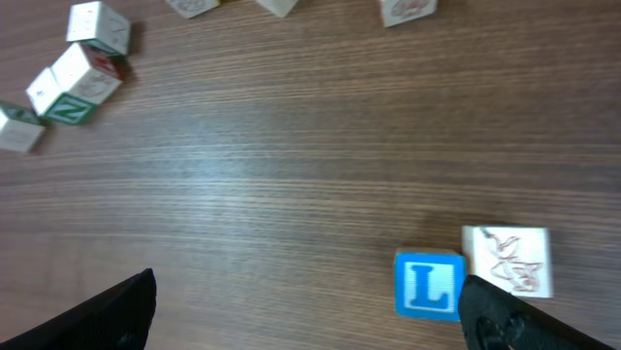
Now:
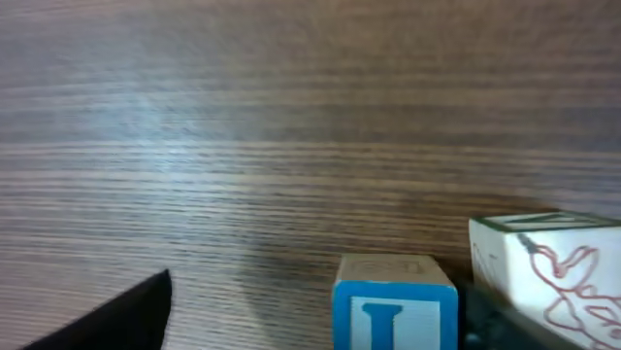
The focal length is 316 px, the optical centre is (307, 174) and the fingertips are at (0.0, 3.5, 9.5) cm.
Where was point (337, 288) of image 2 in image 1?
[397, 257]
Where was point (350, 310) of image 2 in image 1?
[404, 269]
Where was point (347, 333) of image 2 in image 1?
[404, 281]
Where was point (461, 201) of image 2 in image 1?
[463, 218]
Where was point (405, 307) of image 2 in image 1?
[435, 267]
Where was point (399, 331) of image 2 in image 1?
[431, 279]
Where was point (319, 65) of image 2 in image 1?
[376, 136]
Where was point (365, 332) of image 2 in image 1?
[413, 280]
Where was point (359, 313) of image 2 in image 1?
[408, 270]
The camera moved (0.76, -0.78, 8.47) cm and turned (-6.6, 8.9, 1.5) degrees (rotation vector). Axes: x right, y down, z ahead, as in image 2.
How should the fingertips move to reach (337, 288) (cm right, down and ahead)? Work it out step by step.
Match in image 1: (397, 257)
Lens distortion: small
Without the rotation = (397, 257) rotated by (6.6, -8.9, -1.5) degrees = (346, 215)
Parallax in y = 215 − 288 = -73 px
Pixels from centre = 215 − 174 = 41 px
Depth = (focal length × move down − pixels from centre × move ahead) / parallax = (316 × (-0.78) − 41 × 8.47) / (-73) = (-246.48 − 347.27) / (-73) = -593.75 / (-73) = 8.1 cm
Right of the camera = (x − centre x) × depth / focal length = (337 − 307) × 8.1 / 316 = 0.8 cm
Down from the camera = (y − centre y) × depth / focal length = (288 − 174) × 8.1 / 316 = 2.9 cm
Offset = (right, down, depth) − fingertips = (0.8, 2.9, 8.1) − (0.0, 3.5, 9.5) = (0.8, -0.6, -1.4) cm
Between the fingers? maybe
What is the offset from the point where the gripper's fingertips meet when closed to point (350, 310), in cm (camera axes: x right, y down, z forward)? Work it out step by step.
Match in image 1: (404, 269)
Lens distortion: small
Without the rotation = (404, 269) rotated by (6.6, -8.9, -1.5) degrees = (352, 226)
Parallax in y = 226 − 310 = -84 px
Pixels from centre = 226 − 174 = 52 px
Depth = (focal length × move down − pixels from centre × move ahead) / parallax = (316 × (-0.78) − 52 × 8.47) / (-84) = (-246.48 − 440.44) / (-84) = -686.92 / (-84) = 8.2 cm
Right of the camera = (x − centre x) × depth / focal length = (350 − 307) × 8.2 / 316 = 1.1 cm
Down from the camera = (y − centre y) × depth / focal length = (310 − 174) × 8.2 / 316 = 3.5 cm
Offset = (right, down, depth) − fingertips = (1.1, 3.5, 8.2) − (0.0, 3.5, 9.5) = (1.1, 0.0, -1.3) cm
Between the fingers? yes
